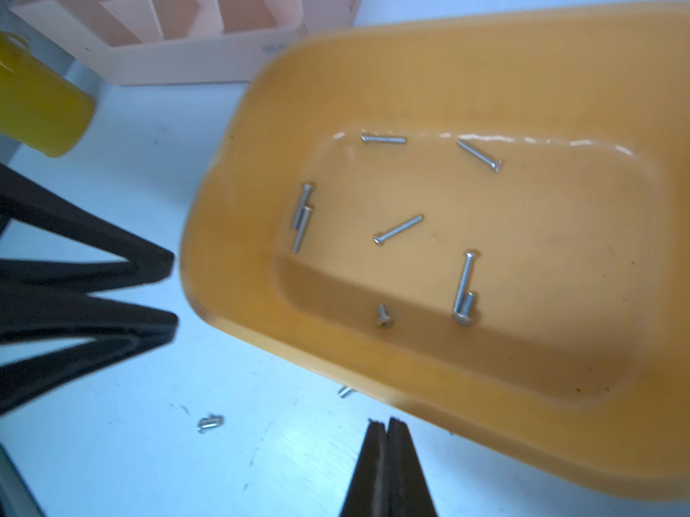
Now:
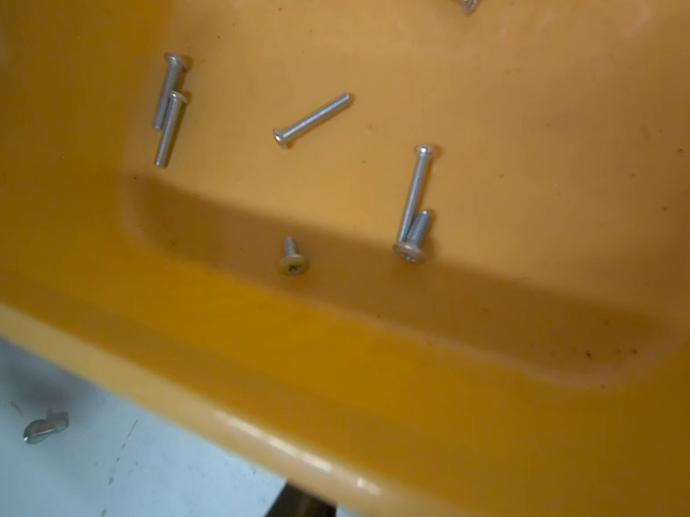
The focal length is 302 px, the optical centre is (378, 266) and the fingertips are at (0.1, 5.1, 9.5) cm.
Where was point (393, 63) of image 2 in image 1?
[449, 197]
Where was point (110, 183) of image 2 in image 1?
[264, 261]
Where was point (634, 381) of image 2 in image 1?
[607, 408]
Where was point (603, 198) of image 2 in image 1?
[584, 290]
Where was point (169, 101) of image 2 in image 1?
[303, 211]
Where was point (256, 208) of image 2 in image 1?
[359, 283]
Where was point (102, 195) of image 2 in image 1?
[261, 271]
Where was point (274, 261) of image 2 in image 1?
[371, 319]
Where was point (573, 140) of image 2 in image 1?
[565, 252]
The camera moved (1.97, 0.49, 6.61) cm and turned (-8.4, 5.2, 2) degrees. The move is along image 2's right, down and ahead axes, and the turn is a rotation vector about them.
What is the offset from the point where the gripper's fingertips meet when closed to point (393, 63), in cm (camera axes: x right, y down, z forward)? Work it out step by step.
In image 1: (449, 197)
Lens distortion: small
Corrected for the turn = (449, 197) rotated by (8.4, -5.2, -2) degrees = (420, 148)
Disparity in y = 148 - 63 = 85 px
Pixels from centre = 148 - 266 = -118 px
Depth = (focal length × move down - pixels from centre × move ahead) / disparity = (302 × 0.49 - (-118) × 6.61) / 85 = (147.98 - (-779.98)) / 85 = 927.96 / 85 = 10.9 cm
Right of the camera ≈ 0.6 cm
Down from the camera ≈ -6.9 cm
From the fingertips = (right, down, depth) - fingertips = (0.6, -6.9, 10.9) - (0.1, 5.1, 9.5) = (0.5, -12.0, 1.4) cm
Is that point where the fingertips would close? no
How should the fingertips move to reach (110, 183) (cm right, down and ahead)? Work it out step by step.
In image 1: (264, 261)
Lens distortion: small
Corrected for the turn = (264, 261) rotated by (8.4, -5.2, -2) degrees = (229, 220)
Disparity in x = 229 - 110 = 119 px
Pixels from centre = 229 - 378 = -149 px
Depth = (focal length × move right - pixels from centre × move ahead) / disparity = (302 × 1.97 - (-149) × 6.61) / 119 = (594.94 - (-984.89)) / 119 = 1579.83 / 119 = 13.3 cm
Right of the camera ≈ -11.9 cm
Down from the camera ≈ -3.4 cm
From the fingertips = (right, down, depth) - fingertips = (-11.9, -3.4, 13.3) - (0.1, 5.1, 9.5) = (-12.0, -8.5, 3.8) cm
Is that point where the fingertips would close? no
